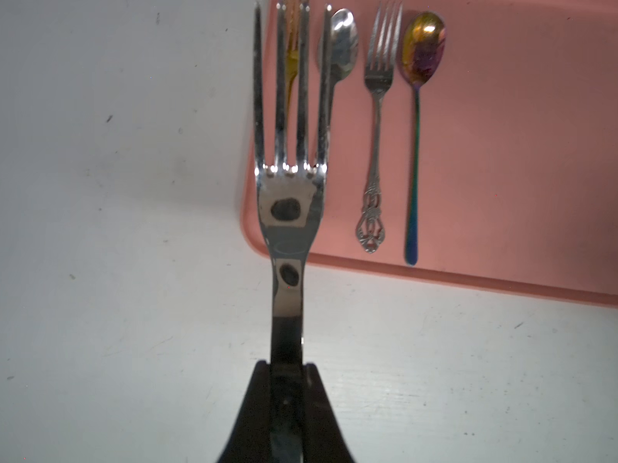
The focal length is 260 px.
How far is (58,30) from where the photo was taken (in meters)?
0.234

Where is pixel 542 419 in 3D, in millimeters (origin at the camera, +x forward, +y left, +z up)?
(252, -206, -157)

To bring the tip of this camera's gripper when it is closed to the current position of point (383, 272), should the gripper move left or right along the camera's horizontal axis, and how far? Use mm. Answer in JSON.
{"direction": "right", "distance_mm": 74}

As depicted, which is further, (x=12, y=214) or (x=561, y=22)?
(x=561, y=22)

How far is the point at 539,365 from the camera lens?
254mm

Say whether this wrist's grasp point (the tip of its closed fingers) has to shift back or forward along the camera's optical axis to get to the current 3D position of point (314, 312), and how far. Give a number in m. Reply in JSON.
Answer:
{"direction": "forward", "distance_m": 0.145}

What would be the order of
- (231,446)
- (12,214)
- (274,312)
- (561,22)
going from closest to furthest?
(231,446)
(274,312)
(12,214)
(561,22)

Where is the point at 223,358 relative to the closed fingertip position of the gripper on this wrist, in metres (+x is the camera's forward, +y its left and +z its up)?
(0.138, 0.071, -0.060)

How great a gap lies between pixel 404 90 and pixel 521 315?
0.730 feet

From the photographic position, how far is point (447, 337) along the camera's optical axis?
249 millimetres

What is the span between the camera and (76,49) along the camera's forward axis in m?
0.234

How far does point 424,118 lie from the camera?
0.253 meters

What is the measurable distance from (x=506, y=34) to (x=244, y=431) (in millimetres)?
360

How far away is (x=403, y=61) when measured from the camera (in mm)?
245

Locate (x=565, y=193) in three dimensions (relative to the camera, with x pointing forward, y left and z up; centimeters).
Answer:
(25.9, -23.5, 3.3)

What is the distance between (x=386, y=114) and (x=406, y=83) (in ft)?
0.112

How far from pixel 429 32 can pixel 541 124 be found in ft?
0.438

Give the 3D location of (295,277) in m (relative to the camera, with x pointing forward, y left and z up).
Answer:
(0.083, 0.005, -0.014)

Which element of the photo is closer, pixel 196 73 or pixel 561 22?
pixel 196 73

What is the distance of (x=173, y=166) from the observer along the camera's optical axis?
0.776 ft

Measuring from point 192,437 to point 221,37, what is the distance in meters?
0.353

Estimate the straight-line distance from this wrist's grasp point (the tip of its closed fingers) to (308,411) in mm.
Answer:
25

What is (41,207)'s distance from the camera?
22.7 cm

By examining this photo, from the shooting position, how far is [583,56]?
26.5 centimetres

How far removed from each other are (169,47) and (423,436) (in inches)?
16.34

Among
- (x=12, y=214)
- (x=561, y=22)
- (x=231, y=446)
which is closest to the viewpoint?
(x=231, y=446)

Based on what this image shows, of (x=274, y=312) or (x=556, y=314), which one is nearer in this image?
(x=274, y=312)
